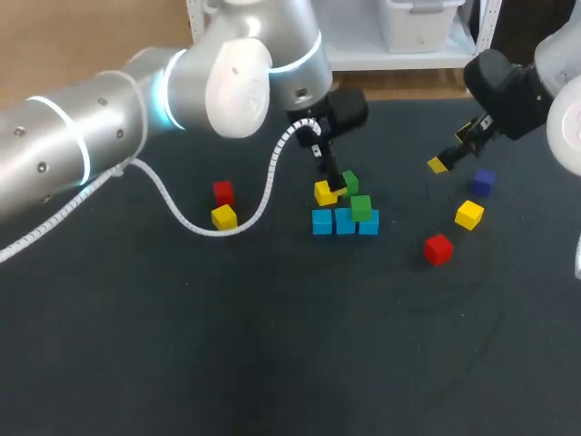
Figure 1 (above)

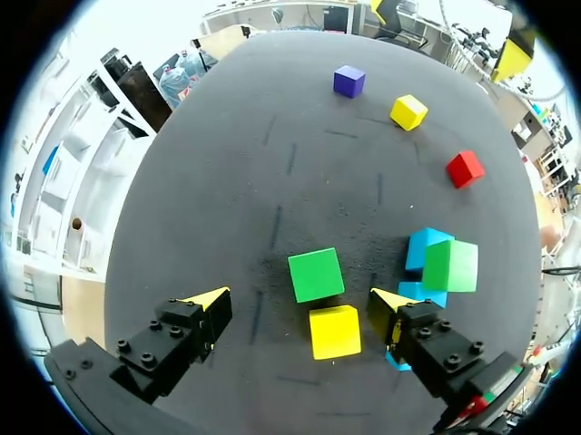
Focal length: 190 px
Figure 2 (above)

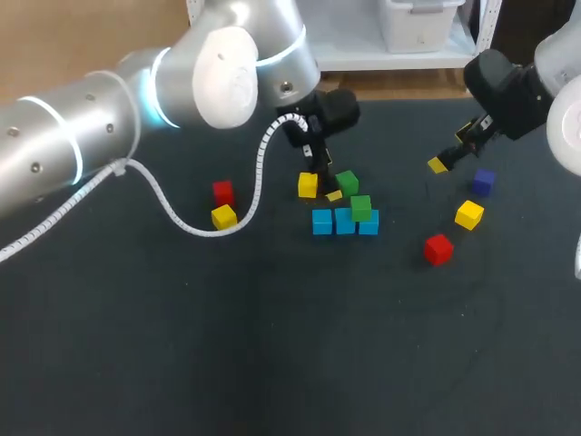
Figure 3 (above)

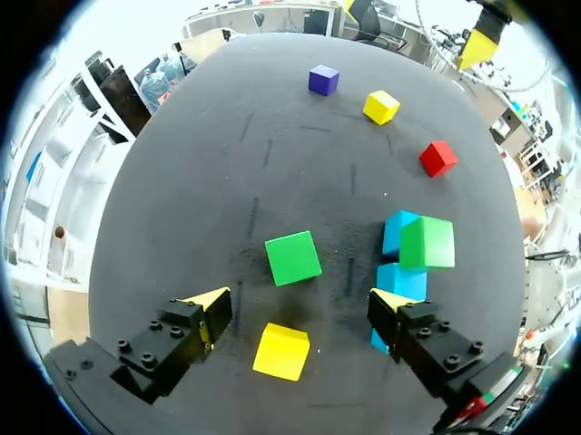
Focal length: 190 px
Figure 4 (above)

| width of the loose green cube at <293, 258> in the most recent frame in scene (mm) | 30 |
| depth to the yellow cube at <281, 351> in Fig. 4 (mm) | 97 |
